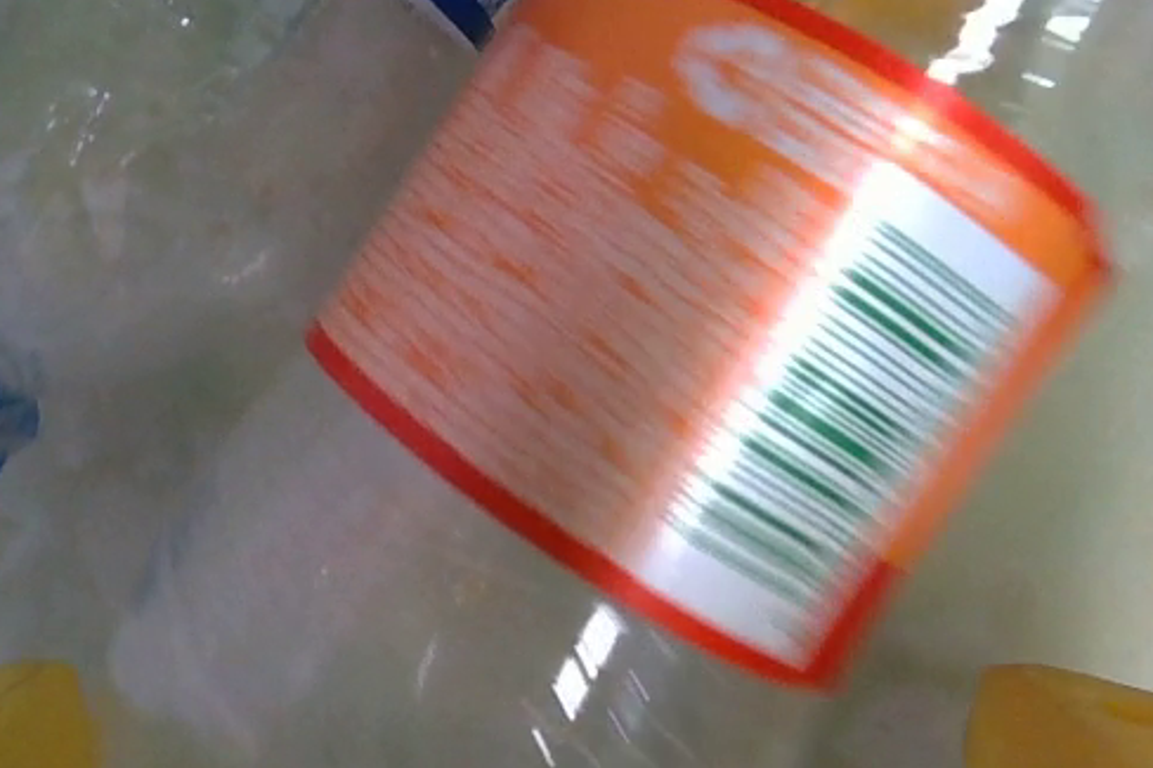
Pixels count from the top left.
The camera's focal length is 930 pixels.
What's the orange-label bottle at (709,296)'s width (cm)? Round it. Approximately 5cm.
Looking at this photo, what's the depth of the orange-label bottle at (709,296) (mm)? Approximately 62mm.
